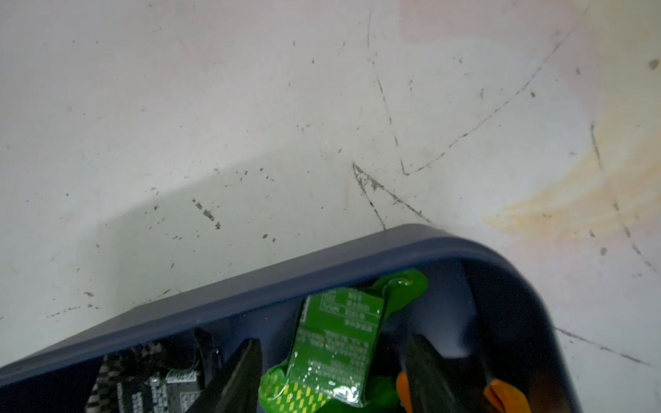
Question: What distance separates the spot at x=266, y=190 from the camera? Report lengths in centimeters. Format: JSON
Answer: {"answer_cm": 13.0}

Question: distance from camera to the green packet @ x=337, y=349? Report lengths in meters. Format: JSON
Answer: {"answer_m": 0.104}

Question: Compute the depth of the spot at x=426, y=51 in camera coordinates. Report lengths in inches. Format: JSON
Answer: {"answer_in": 4.8}

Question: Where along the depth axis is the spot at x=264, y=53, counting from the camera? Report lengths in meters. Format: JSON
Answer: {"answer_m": 0.131}

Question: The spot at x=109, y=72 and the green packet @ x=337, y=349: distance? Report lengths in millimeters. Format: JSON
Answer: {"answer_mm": 179}

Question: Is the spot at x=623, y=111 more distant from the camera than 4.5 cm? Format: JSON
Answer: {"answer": true}

